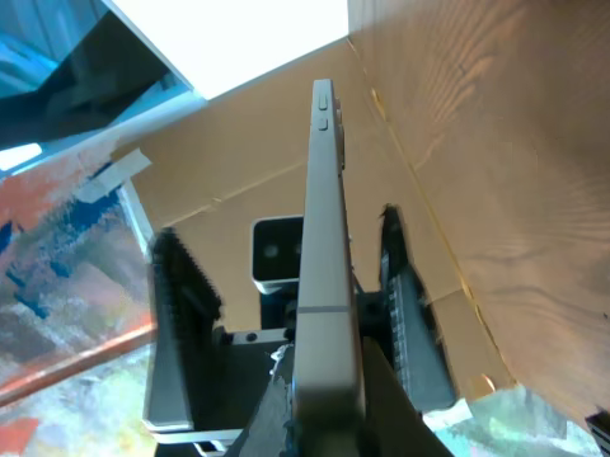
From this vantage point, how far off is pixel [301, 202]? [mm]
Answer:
884 millimeters.
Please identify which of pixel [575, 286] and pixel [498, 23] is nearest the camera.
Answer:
Pixel [498, 23].
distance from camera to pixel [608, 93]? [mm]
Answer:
245 millimeters.
